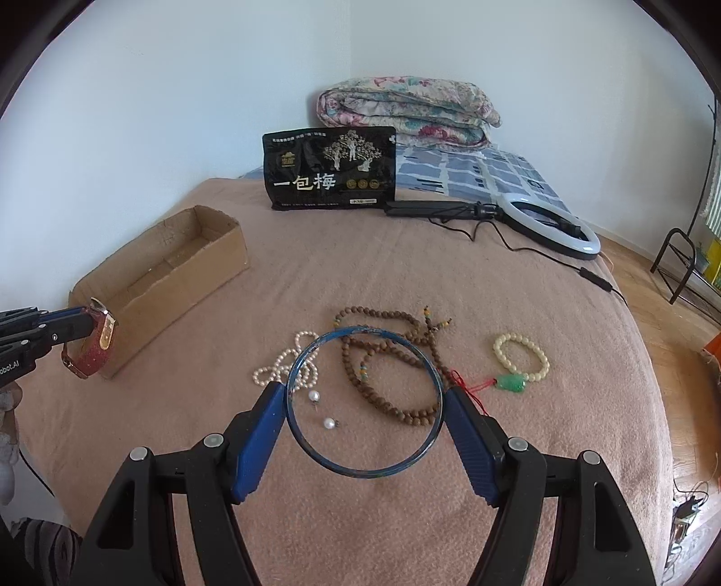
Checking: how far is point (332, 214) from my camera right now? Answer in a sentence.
Point (332, 214) lies at roughly 46.4 centimetres from the camera.
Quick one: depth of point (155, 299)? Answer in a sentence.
Along the camera's viewing axis, point (155, 299) is 24.1 centimetres out.
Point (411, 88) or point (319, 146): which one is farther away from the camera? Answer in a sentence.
Of point (411, 88) and point (319, 146), the one with the larger depth is point (411, 88).
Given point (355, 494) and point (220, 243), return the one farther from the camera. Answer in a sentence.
Ranking point (355, 494) and point (220, 243) by depth, the farther comes out as point (220, 243).
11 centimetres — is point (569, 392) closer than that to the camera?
No.
